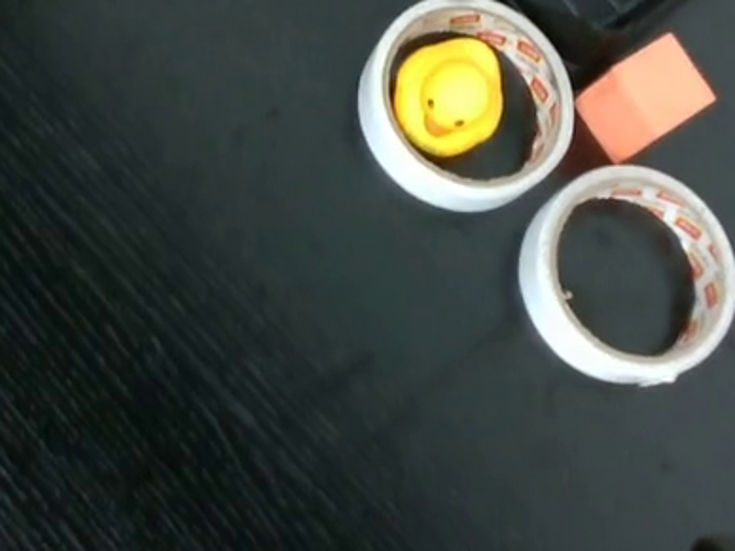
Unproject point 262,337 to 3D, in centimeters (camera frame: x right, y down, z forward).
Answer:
(-4.2, 2.5, 45.8)

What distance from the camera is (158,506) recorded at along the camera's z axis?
42.8cm

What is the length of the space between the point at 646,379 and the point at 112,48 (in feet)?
0.865

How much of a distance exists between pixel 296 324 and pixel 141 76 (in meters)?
0.120

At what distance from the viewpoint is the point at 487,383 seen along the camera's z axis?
48.6 cm

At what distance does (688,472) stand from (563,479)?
2.39 inches

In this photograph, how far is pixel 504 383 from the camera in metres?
0.488

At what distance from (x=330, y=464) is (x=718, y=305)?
18.9 centimetres

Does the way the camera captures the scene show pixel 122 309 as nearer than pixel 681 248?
Yes

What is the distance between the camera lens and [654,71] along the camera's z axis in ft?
1.656

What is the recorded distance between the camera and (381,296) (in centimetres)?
47.9

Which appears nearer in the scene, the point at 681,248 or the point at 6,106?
the point at 6,106

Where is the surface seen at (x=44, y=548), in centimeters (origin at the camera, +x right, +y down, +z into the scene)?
(-11.7, 9.9, 41.2)

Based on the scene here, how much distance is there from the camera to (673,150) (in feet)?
1.791

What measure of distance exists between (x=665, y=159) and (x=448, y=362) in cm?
15.1

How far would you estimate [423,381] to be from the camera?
0.476m

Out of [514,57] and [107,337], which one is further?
[514,57]

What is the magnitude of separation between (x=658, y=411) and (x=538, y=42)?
170 millimetres

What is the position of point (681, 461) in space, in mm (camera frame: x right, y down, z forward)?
(136, 81, 507)

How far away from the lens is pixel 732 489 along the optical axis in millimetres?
512

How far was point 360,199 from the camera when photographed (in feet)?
1.598
